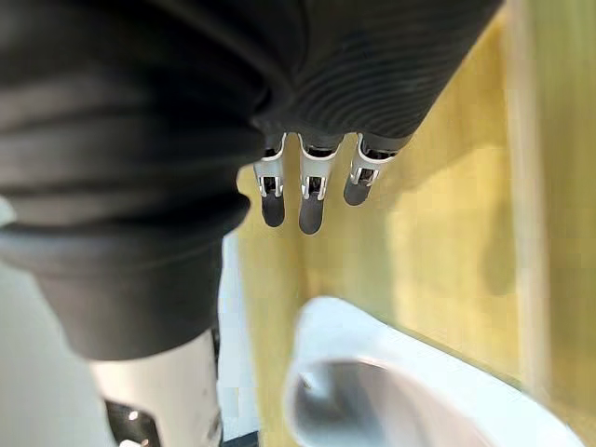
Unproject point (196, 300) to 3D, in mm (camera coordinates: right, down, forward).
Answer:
(-19, 13, 56)

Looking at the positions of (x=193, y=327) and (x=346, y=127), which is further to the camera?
(x=346, y=127)

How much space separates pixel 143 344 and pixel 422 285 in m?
0.15

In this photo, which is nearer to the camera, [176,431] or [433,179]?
[176,431]

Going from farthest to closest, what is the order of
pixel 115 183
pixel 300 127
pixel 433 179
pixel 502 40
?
pixel 433 179
pixel 502 40
pixel 300 127
pixel 115 183

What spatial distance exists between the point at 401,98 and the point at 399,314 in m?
0.15

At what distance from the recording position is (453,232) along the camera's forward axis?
141mm

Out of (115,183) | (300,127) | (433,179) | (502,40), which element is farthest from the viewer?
(433,179)

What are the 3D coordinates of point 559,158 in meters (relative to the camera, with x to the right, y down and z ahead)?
(0.120, -0.033, 0.123)

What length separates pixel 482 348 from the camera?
0.477ft

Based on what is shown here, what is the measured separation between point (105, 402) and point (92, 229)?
3.7cm

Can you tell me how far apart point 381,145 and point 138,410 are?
10.5cm

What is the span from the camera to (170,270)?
0.05 m

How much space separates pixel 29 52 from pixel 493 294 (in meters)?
0.17

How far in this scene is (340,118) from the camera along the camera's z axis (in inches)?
2.95

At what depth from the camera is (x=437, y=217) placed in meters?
0.15

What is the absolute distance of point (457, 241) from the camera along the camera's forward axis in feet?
0.46

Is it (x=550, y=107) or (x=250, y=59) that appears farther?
(x=550, y=107)

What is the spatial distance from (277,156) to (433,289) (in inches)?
4.57

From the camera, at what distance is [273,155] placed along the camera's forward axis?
0.381 ft

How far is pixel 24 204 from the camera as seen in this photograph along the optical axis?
41 mm

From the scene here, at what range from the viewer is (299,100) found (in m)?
0.06

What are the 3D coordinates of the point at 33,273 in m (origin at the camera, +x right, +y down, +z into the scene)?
(-0.041, 0.006, 0.044)
